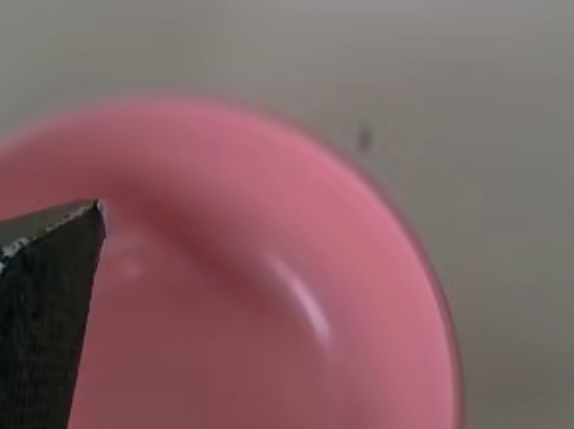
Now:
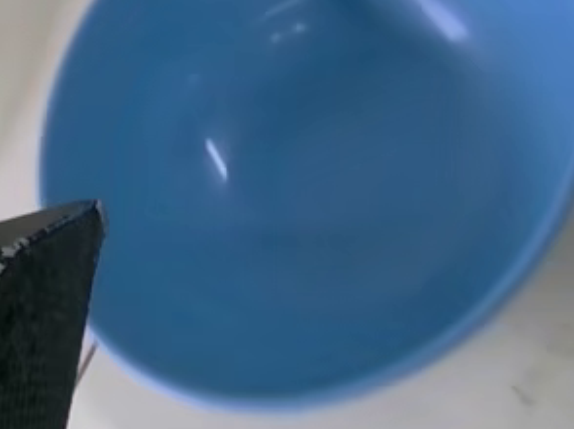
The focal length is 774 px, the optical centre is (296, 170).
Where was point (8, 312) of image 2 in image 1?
on the gripper
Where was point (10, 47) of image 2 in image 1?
out of view
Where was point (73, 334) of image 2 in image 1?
on the gripper
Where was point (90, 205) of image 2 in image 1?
on the gripper
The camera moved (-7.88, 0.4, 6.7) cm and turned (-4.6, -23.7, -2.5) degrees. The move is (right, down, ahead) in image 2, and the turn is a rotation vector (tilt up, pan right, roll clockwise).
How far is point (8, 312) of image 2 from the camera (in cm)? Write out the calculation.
Match in image 1: it moves with the camera, so can't triangulate
Estimated depth ~ 7.1 cm
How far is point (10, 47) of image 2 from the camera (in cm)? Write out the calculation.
Match in image 1: out of view, so can't triangulate
Estimated depth ~ 28.3 cm
